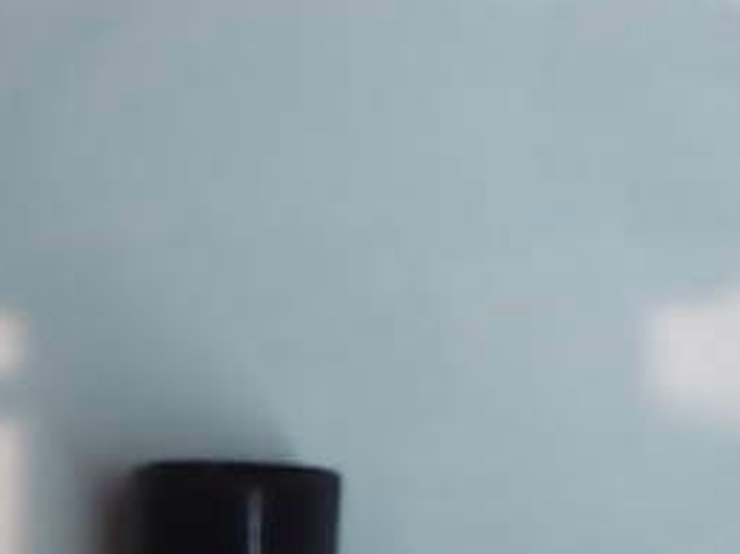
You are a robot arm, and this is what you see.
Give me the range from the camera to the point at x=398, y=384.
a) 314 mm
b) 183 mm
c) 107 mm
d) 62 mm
c) 107 mm
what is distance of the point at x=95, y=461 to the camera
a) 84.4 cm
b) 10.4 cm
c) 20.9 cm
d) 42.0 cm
b) 10.4 cm
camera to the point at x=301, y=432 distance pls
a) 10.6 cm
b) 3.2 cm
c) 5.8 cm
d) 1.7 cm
a) 10.6 cm
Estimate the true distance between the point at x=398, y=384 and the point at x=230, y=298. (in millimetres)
16 mm
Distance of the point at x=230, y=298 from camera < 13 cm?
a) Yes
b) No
a) Yes
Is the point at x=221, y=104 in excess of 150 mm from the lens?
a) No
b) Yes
a) No
